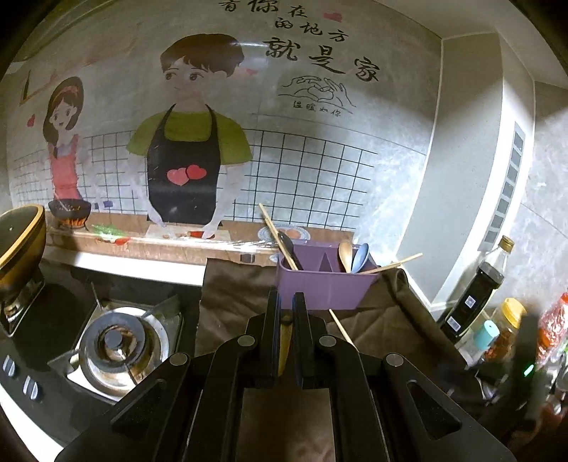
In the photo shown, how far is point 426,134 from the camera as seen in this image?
1.288ft

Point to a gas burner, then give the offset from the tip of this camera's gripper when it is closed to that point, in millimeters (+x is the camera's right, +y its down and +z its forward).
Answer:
[116, 343], offset (-256, 122, 100)

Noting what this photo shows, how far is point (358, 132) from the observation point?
0.387 metres

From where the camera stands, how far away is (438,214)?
0.397 meters

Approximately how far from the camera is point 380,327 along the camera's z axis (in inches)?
15.22

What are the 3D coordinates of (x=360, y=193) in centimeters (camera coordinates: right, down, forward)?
(16.9, -10.3, 45.8)

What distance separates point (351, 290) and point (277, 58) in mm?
462

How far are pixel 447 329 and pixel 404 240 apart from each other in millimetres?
260

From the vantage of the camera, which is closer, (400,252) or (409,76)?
(409,76)

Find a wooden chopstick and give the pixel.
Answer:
(285,343)

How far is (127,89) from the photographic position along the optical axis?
0.910 feet

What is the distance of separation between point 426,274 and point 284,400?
40.0 cm

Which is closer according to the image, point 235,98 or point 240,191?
point 235,98

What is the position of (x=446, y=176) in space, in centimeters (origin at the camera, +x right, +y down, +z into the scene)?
(35.4, -13.9, 36.8)

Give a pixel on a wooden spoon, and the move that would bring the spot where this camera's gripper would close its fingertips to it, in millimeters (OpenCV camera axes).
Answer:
(344, 251), offset (119, -13, 292)

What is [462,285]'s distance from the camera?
0.379 m

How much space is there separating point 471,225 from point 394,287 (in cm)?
22.4

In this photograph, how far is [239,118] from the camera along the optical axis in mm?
355

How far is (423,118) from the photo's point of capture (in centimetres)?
37.2

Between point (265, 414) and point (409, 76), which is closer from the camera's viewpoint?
point (265, 414)
